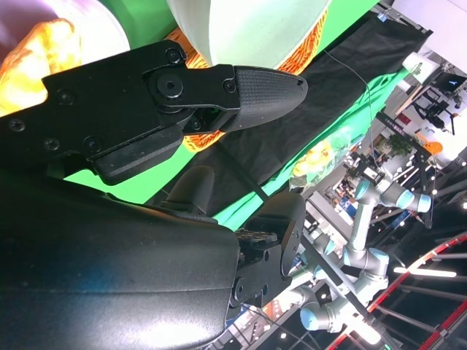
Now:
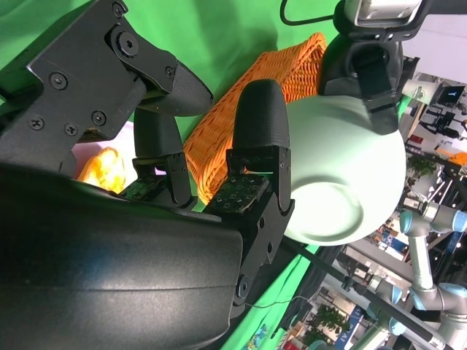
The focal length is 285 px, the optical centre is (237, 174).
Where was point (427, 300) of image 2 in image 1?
[354, 258]
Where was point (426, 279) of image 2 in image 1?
[359, 242]
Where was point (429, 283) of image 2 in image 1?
[361, 245]
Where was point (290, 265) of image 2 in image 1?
[243, 199]
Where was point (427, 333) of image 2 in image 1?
[340, 281]
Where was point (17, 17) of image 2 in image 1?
out of view
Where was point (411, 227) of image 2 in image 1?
[363, 196]
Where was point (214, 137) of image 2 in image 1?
[186, 45]
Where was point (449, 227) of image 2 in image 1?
[394, 202]
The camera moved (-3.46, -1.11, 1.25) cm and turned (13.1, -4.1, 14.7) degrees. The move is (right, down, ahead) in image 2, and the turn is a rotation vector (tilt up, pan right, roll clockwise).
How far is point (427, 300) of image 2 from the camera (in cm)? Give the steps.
Match in image 1: (354, 258)
Lens distortion: small
Corrected for the turn = (354, 258) rotated by (-13.1, 4.1, -14.7) degrees = (419, 298)
Disparity in x = 419 - 427 = -8 px, too small to triangulate
Estimated depth: about 147.7 cm
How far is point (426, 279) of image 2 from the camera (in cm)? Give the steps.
Match in image 1: (359, 242)
Lens distortion: small
Corrected for the turn = (359, 242) rotated by (-13.1, 4.1, -14.7) degrees = (418, 278)
Disparity in x = 418 - 426 = -8 px, too small to triangulate
Estimated depth: about 144.8 cm
